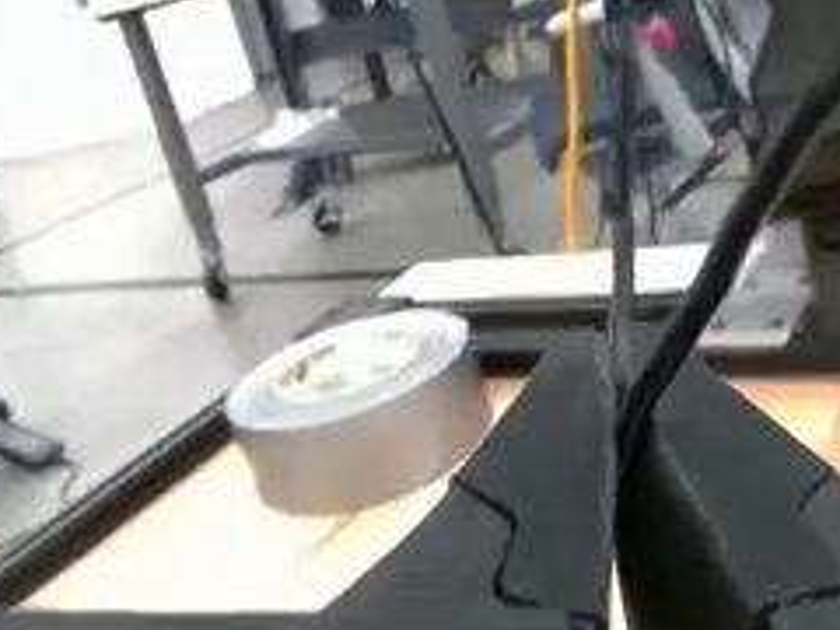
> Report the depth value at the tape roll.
584 millimeters.
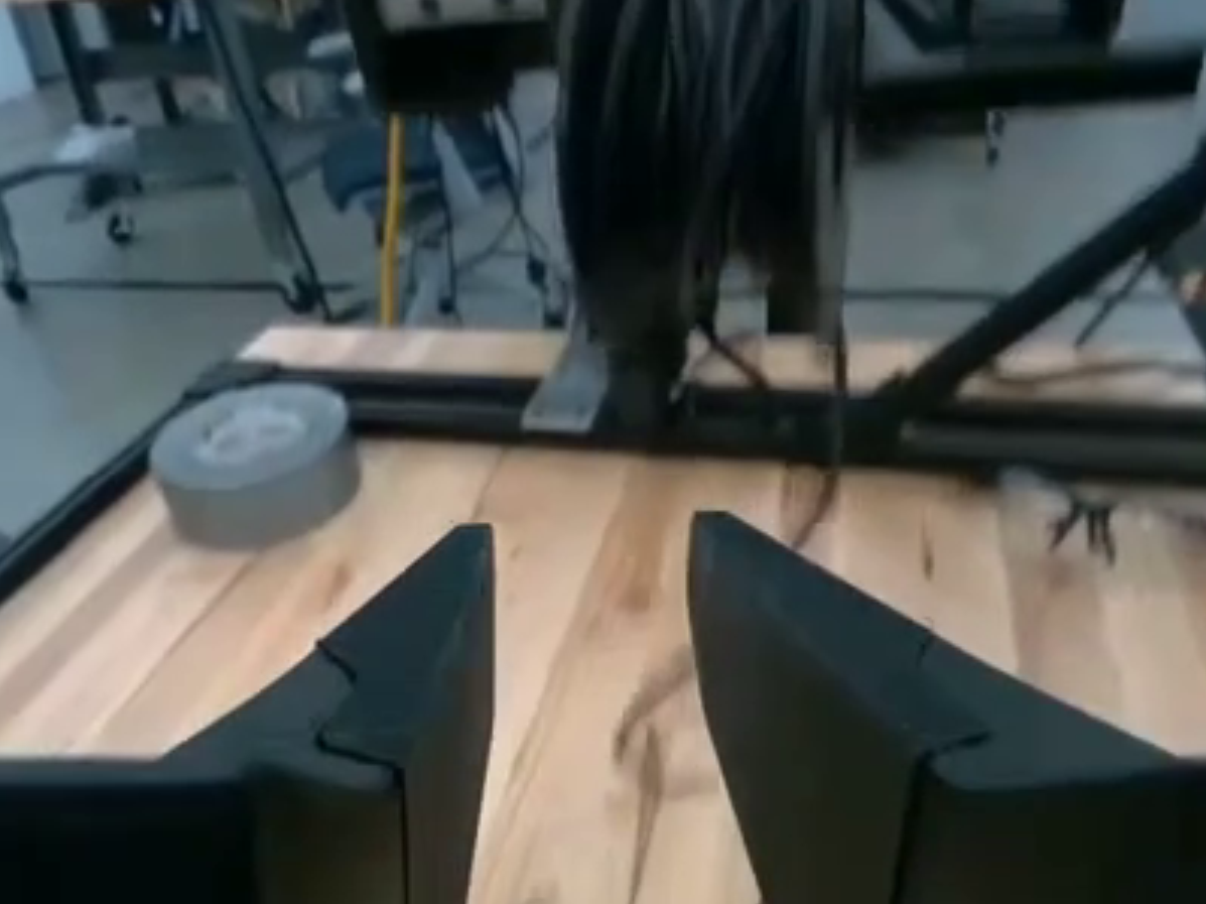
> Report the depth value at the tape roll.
662 millimeters.
